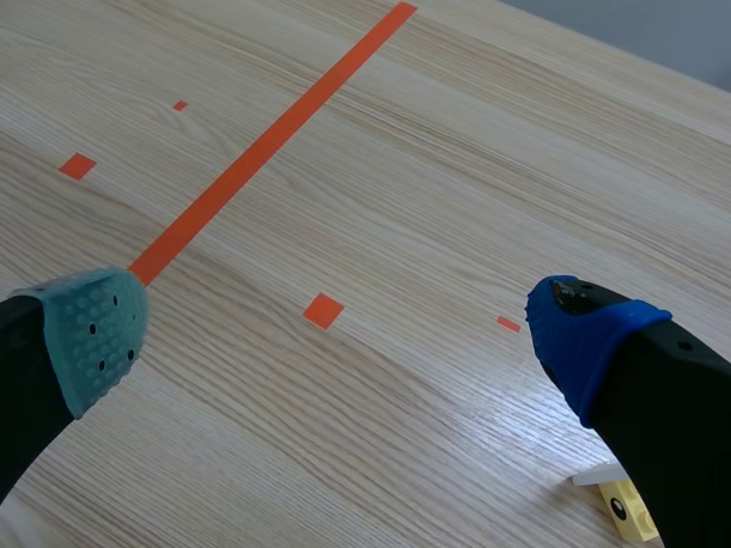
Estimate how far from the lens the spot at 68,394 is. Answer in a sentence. Seen from the camera, the spot at 68,394 lies at a depth of 9 cm.
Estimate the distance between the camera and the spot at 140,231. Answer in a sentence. As far as I can tell, the spot at 140,231 is 32 cm from the camera.
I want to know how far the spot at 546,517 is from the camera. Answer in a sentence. As far as I can tell, the spot at 546,517 is 25 cm from the camera.
